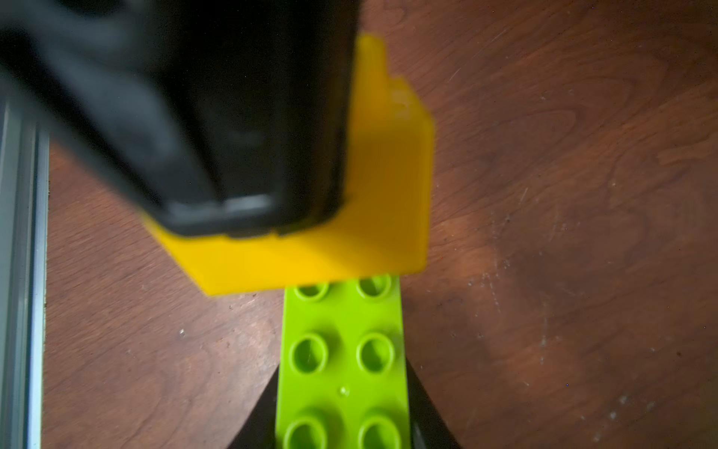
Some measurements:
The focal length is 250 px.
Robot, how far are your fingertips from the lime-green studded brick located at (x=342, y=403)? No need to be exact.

3 centimetres

